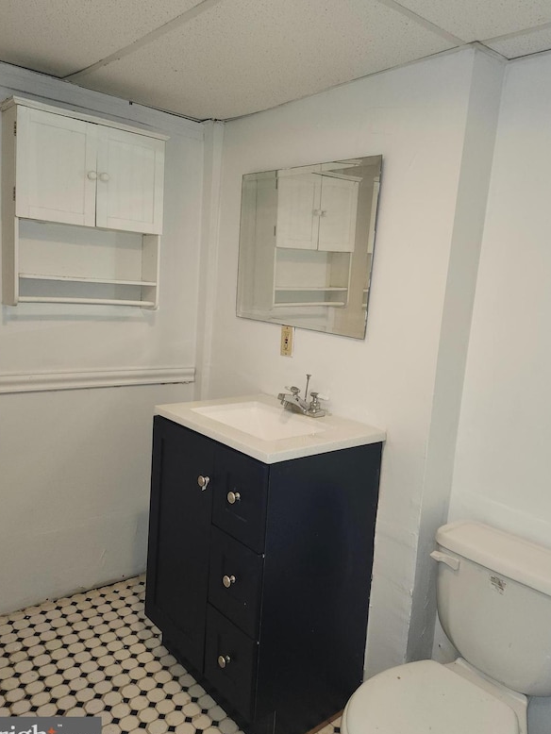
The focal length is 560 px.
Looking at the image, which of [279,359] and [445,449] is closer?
[445,449]

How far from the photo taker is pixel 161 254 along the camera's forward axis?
2530mm

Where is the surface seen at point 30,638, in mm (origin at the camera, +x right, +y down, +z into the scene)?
(-939, 1040, 2174)

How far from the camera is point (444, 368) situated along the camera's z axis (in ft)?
5.76

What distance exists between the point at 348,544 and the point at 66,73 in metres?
1.96

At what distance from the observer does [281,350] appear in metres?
2.27

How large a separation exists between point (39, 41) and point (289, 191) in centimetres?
98

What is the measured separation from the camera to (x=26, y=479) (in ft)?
7.48

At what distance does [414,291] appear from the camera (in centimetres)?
178

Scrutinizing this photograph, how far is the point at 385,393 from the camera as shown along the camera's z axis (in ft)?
6.17

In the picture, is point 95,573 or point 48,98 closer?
point 48,98

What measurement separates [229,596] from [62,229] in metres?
1.51

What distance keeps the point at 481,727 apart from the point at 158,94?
2.32 m

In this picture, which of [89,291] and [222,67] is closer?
[222,67]

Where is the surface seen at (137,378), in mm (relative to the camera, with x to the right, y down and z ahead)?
(-622, 53, 2533)

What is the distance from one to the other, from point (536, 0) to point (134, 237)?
168cm

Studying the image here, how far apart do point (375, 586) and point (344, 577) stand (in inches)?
5.7

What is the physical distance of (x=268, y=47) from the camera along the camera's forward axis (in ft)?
5.48

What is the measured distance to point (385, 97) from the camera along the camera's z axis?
6.03 feet

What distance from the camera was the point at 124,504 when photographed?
8.47 ft

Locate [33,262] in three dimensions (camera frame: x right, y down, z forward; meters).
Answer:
(-0.94, -0.40, 2.17)
